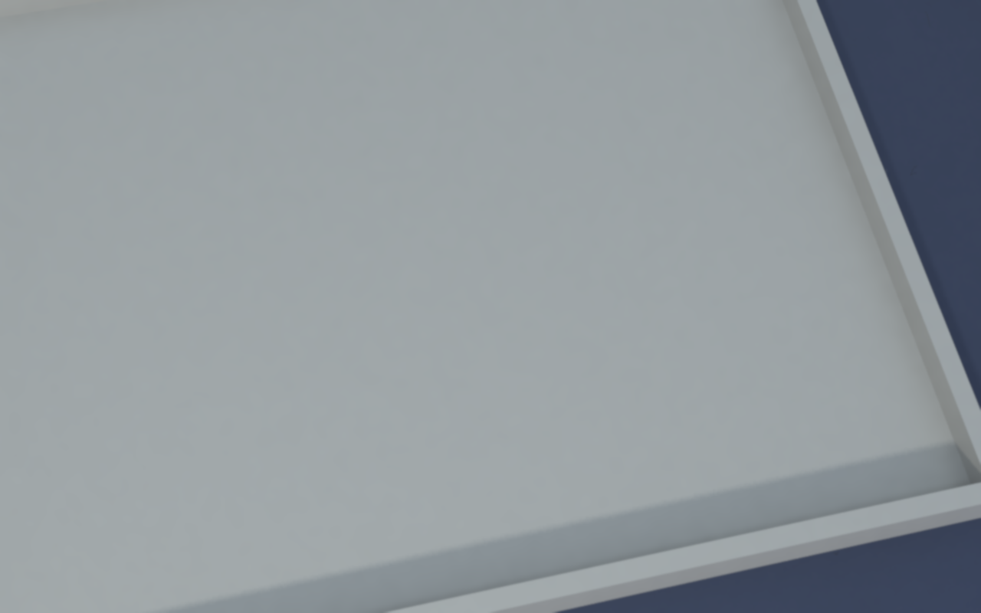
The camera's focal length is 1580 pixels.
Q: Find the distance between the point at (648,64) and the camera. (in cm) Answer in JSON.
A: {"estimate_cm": 41.0}
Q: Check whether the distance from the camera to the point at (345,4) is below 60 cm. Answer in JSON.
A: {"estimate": true}
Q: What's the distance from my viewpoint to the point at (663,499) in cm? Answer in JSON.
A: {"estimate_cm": 35.7}
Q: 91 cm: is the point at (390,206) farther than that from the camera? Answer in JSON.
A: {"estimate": false}
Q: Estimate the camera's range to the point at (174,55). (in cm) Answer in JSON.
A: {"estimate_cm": 40.5}
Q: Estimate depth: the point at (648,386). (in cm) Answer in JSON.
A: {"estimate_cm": 37.0}
